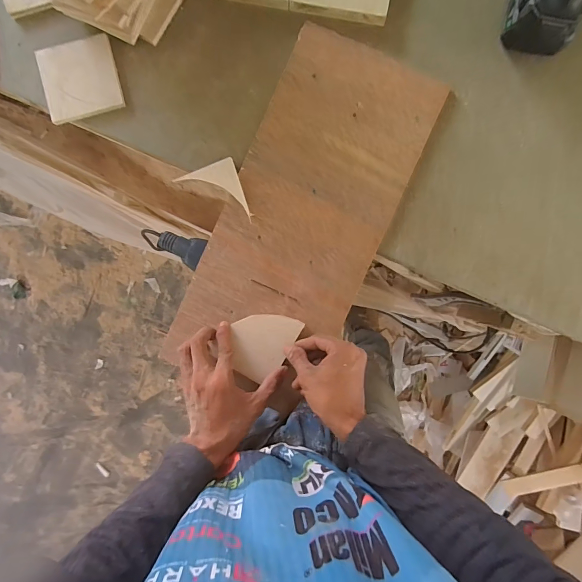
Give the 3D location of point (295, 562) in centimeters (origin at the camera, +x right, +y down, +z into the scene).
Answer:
(0.4, 21.8, 29.0)

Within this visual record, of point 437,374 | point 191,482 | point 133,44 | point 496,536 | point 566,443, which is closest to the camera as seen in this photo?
point 496,536

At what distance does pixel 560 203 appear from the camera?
1.615 ft

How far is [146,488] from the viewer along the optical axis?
1.273 ft

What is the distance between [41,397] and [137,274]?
56.1 centimetres

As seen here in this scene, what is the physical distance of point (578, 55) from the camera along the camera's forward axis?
47.9cm

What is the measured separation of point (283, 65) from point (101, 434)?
4.309 feet

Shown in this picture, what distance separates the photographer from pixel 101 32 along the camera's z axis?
48.1 centimetres

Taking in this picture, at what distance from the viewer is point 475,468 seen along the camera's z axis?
1067 mm

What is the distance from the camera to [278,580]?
27.6 cm

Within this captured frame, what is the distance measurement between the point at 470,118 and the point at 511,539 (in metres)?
0.489

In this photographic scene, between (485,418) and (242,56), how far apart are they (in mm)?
1090

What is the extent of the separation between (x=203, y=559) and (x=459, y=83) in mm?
610

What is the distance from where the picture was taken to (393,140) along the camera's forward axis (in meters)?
0.484

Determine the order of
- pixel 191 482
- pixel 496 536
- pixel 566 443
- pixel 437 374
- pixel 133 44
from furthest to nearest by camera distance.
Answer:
1. pixel 437 374
2. pixel 566 443
3. pixel 133 44
4. pixel 191 482
5. pixel 496 536

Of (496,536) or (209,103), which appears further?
(209,103)

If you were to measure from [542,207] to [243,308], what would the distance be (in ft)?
1.414

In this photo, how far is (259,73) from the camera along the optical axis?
1.609ft

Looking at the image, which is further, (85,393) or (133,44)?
(85,393)

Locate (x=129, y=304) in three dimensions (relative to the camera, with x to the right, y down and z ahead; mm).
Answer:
(-571, 49, 1280)

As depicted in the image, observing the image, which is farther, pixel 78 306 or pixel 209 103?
pixel 78 306

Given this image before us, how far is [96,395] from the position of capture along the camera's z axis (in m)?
1.286

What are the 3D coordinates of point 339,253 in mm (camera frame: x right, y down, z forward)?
(65, -51, 487)
